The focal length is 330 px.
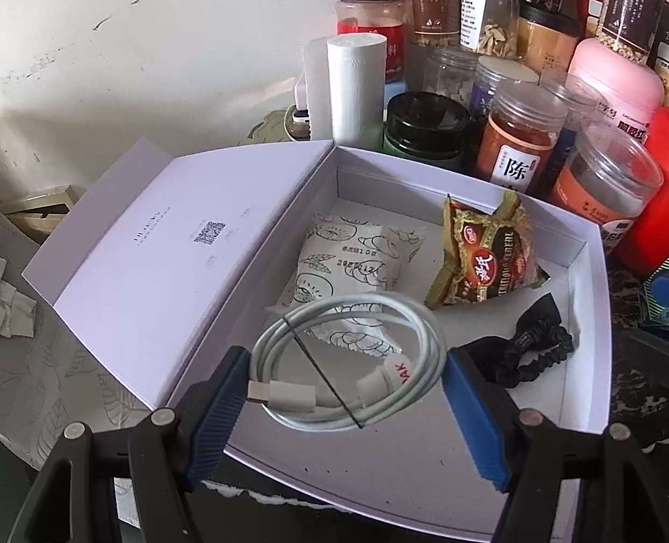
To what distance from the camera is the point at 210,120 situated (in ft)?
1.385

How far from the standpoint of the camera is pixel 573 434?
0.063 m

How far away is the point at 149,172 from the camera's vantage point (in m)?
0.344

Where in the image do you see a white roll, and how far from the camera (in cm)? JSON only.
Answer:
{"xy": [353, 83], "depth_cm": 23.9}

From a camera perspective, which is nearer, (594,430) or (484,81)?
(594,430)

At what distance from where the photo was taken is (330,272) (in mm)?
202

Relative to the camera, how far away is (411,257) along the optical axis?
24.0cm

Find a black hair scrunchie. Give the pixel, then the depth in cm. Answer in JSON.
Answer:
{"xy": [526, 348], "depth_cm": 19.9}

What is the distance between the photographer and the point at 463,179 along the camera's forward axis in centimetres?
23.4

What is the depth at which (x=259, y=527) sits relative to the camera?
0.157 metres

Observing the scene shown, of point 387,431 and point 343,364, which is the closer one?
point 387,431

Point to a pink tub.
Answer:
(618, 72)

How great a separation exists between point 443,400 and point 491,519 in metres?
0.092

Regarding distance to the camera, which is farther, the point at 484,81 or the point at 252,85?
the point at 252,85

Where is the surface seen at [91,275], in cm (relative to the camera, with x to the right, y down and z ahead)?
(-23.1, 0.6, 25.3)

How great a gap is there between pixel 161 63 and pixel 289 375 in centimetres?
42.6

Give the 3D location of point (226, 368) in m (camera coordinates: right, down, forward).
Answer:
(-0.036, 0.032, 0.103)

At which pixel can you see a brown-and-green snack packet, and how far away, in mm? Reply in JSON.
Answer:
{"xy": [488, 256], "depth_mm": 196}

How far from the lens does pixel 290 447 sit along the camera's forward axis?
0.184 meters

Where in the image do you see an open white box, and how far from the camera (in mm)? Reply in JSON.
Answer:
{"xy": [407, 461], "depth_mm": 175}

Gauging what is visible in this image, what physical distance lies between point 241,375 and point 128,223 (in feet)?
0.872

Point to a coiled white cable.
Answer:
(386, 315)

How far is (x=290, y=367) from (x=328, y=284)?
63 millimetres
